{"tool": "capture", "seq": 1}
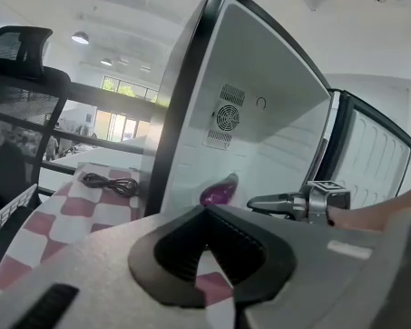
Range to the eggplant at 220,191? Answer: Roughly 0.248 meters
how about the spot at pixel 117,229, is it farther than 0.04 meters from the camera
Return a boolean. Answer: True
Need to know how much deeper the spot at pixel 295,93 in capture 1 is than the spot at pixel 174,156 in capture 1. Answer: Roughly 0.166 meters
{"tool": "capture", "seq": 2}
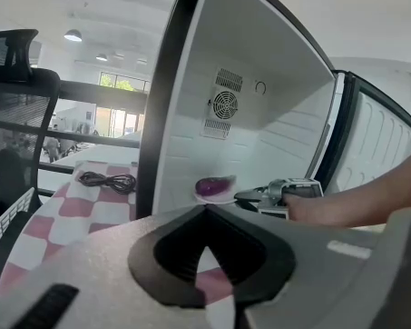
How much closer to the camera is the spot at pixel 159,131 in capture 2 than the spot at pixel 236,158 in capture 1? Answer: 0.369 meters
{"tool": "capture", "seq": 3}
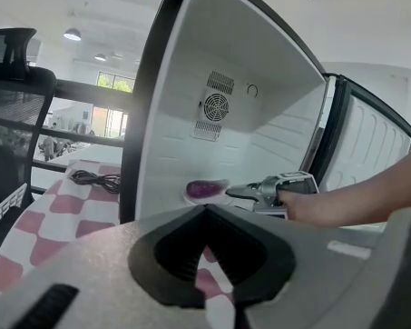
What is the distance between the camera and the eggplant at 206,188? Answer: Roughly 0.376 meters
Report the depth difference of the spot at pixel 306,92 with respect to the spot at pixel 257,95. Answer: Roughly -0.129 meters
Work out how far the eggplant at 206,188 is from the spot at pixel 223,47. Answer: Roughly 0.353 meters
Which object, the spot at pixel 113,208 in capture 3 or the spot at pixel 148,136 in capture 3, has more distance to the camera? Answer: The spot at pixel 113,208 in capture 3
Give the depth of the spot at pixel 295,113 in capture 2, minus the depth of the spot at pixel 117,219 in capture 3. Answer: 0.048 meters
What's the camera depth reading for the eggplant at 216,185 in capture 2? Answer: Roughly 0.381 meters
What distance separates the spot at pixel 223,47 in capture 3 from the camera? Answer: Roughly 0.236 meters
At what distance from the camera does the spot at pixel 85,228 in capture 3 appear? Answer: Roughly 0.245 meters
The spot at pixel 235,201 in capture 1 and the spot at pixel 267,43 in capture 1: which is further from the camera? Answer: The spot at pixel 235,201 in capture 1
